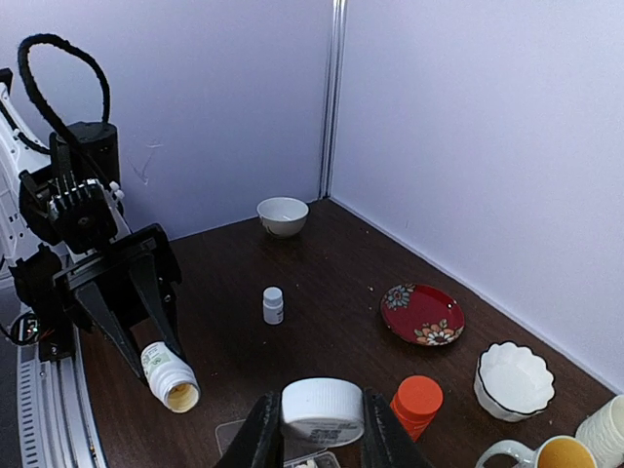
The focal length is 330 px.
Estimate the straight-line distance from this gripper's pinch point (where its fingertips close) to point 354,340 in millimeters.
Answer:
441

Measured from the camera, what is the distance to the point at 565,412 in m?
0.370

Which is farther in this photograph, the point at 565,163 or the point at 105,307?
the point at 565,163

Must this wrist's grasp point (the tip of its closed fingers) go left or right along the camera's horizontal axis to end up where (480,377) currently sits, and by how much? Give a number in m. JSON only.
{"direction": "right", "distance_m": 0.231}

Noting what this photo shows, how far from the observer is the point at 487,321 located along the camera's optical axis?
55.8 centimetres

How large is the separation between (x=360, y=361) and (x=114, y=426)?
1.220ft

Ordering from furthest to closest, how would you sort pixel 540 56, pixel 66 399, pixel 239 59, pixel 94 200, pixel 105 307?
pixel 239 59
pixel 540 56
pixel 66 399
pixel 105 307
pixel 94 200

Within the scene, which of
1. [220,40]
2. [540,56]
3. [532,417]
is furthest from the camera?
[220,40]

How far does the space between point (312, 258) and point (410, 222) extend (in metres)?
0.256

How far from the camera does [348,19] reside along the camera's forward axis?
2.447ft

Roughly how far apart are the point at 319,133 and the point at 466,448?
2.717 feet

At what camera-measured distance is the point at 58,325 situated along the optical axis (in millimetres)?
433

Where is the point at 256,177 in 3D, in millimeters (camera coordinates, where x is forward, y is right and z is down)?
(853, -157, -140)

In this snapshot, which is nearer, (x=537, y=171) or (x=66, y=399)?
(x=66, y=399)

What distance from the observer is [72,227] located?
0.155 meters

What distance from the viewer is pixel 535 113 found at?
467 mm

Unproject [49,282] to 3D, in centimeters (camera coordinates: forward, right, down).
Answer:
(40.8, -43.2, 8.3)

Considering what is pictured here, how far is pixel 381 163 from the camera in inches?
31.46

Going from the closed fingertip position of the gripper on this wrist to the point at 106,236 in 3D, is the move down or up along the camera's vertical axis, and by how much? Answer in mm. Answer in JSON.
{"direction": "up", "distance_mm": 51}

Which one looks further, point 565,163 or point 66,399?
point 565,163

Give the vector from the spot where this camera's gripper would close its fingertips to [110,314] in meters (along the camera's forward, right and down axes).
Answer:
(0.090, -0.136, 0.000)

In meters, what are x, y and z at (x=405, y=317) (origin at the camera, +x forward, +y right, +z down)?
(0.553, 0.155, 0.151)

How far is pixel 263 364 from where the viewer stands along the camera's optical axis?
1.509 ft

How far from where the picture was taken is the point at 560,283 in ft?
1.625

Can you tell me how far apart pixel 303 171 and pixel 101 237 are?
2.570 ft

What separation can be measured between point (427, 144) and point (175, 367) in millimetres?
660

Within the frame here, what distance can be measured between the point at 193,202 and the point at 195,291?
0.895 ft
